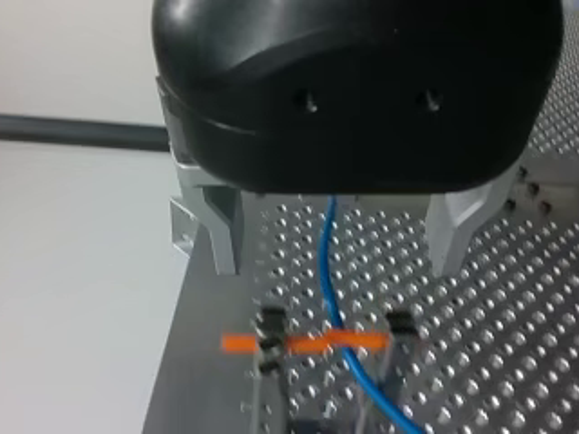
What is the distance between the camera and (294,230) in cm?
41.8

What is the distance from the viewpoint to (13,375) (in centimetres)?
31.3

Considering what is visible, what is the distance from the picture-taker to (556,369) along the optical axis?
318mm

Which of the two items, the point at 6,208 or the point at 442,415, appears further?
the point at 6,208

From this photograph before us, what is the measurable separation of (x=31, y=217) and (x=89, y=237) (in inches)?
2.32

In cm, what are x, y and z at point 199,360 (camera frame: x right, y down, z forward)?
(-5.0, 8.1, 30.8)

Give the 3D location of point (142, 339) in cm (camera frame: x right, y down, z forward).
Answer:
(-9.2, 7.6, 34.2)

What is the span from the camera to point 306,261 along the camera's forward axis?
386mm

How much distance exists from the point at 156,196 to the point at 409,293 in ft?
0.797

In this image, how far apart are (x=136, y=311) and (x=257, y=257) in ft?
0.291

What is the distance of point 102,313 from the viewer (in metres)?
0.361

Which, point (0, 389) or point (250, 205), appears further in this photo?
point (250, 205)

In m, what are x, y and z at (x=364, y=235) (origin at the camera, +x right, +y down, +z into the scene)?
(0.057, 0.014, 0.416)

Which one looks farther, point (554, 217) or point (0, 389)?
point (554, 217)

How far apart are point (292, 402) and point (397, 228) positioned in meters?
0.184

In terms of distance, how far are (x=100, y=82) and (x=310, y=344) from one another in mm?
1748

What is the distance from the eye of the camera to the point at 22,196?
48.1 cm

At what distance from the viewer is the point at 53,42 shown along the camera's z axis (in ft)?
5.355

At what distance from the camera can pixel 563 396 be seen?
0.992ft

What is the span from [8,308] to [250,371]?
0.173 meters

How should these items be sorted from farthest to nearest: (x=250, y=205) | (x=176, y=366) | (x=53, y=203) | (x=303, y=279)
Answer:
(x=53, y=203)
(x=250, y=205)
(x=303, y=279)
(x=176, y=366)

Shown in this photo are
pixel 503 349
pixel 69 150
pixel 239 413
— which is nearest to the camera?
pixel 239 413

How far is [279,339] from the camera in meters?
0.107
